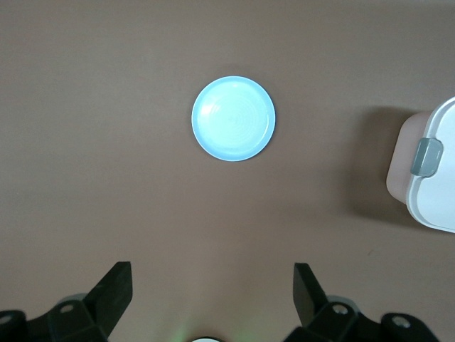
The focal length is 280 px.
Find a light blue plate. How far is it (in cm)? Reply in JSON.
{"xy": [232, 119], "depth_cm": 62.3}
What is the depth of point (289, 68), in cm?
60.5
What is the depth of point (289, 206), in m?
0.651
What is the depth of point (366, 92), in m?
0.603
